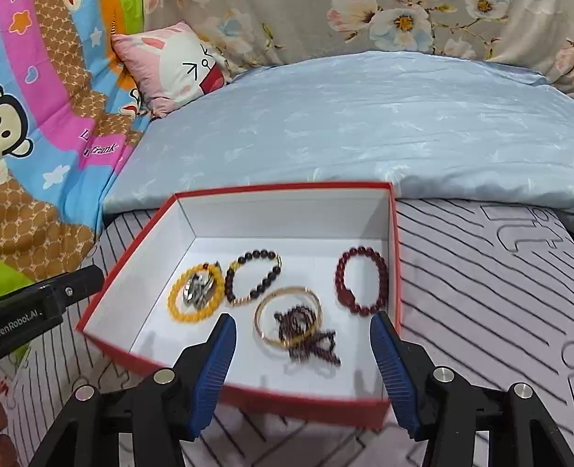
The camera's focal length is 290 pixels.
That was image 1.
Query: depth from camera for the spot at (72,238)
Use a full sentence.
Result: The estimated depth of the spot at (72,238) from the camera is 393 mm.
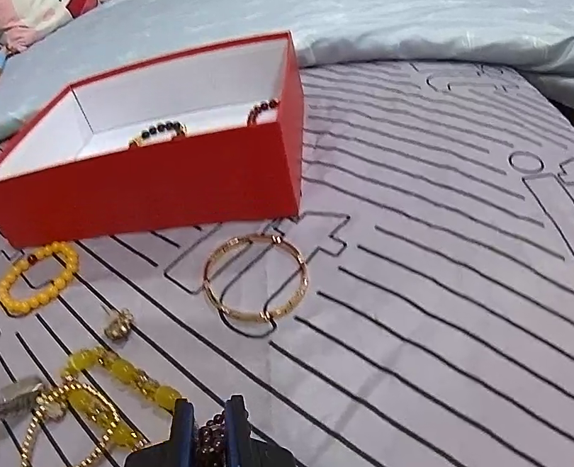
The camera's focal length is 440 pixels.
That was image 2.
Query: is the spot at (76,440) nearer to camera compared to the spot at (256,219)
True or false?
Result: true
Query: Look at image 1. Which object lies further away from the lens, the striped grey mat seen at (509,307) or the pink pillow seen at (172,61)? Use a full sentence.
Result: Between the pink pillow seen at (172,61) and the striped grey mat seen at (509,307), the one that lies farther from the camera is the pink pillow.
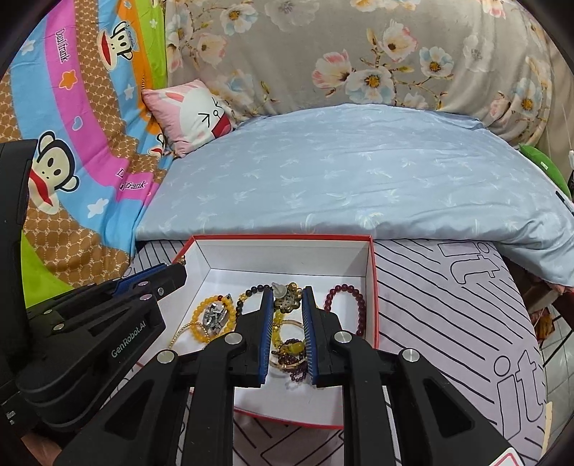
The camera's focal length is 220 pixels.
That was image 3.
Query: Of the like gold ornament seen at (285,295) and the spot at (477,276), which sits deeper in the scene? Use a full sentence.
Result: Depth comparison of the like gold ornament seen at (285,295) and the spot at (477,276): the farther is the spot at (477,276).
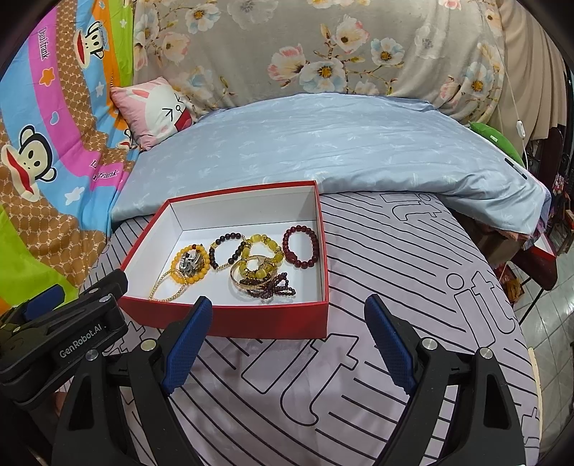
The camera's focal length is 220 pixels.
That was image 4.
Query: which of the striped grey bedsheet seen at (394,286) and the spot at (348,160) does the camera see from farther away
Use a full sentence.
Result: Between the striped grey bedsheet seen at (394,286) and the spot at (348,160), the object deeper in the scene is the spot at (348,160).
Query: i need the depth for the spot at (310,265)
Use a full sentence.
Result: The range from the camera to the spot at (310,265) is 260 mm.
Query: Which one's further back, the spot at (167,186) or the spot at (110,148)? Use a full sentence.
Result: In this photo, of the spot at (167,186) and the spot at (110,148), the more distant one is the spot at (110,148).
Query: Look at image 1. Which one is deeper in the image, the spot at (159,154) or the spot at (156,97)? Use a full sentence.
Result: Of the spot at (156,97) and the spot at (159,154), the one farther from the camera is the spot at (156,97).
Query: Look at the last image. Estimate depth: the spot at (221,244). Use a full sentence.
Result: The distance between the camera and the spot at (221,244) comes out to 308 mm.
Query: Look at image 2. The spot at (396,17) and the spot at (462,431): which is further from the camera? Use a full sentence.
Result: Out of the spot at (396,17) and the spot at (462,431), the one further from the camera is the spot at (396,17).
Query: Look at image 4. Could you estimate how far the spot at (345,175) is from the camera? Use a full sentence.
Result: Along the camera's viewing axis, the spot at (345,175) is 346 mm out.
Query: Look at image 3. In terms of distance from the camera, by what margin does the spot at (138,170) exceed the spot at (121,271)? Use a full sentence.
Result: Along the optical axis, the spot at (138,170) is offset behind the spot at (121,271) by 177 mm.
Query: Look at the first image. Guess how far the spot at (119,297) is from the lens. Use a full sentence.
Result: The spot at (119,297) has a depth from the camera of 223 mm.
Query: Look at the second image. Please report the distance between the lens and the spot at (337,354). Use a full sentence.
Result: From where the picture was taken, the spot at (337,354) is about 195 mm away.
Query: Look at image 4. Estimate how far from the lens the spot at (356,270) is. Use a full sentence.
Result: The scene depth at the spot at (356,270) is 246 mm.
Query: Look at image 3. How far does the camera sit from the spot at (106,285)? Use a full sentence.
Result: The spot at (106,285) has a depth from the camera of 114 mm.
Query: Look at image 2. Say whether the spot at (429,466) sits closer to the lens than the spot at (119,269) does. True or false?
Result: true
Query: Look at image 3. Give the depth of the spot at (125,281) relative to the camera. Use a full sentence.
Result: Relative to the camera, the spot at (125,281) sits at a depth of 119 mm.
